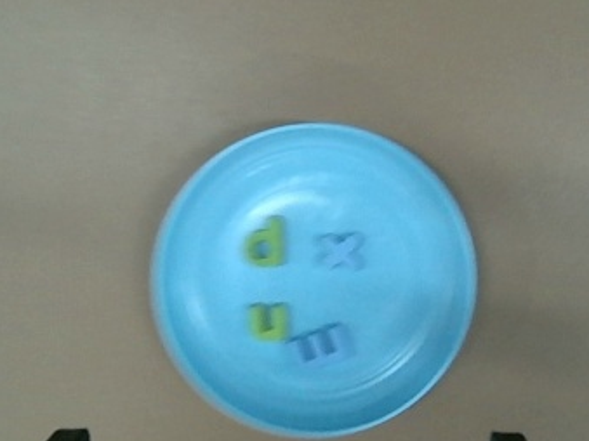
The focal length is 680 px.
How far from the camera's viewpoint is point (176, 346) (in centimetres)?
42.9

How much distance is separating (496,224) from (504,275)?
3.5cm

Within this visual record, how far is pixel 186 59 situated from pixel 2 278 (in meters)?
0.190

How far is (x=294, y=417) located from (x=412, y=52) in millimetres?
249

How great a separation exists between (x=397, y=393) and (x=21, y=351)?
25.3 centimetres

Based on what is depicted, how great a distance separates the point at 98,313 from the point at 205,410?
0.098 meters

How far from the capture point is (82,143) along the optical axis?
444 millimetres

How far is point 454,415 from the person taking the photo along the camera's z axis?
0.457m

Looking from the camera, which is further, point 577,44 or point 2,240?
point 2,240

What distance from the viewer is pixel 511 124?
0.432 meters

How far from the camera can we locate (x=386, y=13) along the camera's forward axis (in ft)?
1.399

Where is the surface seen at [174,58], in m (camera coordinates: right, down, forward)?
(-0.076, -0.104, 0.435)

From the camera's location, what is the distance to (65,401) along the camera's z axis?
466mm

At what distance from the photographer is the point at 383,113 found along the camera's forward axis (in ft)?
1.424

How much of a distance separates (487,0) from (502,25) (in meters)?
0.018

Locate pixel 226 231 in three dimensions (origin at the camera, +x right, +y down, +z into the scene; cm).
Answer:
(-4.3, 0.7, 43.9)

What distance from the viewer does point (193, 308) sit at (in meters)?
0.441

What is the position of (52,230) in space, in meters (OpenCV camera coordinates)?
(-0.158, 0.006, 0.452)

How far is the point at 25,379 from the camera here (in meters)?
0.465
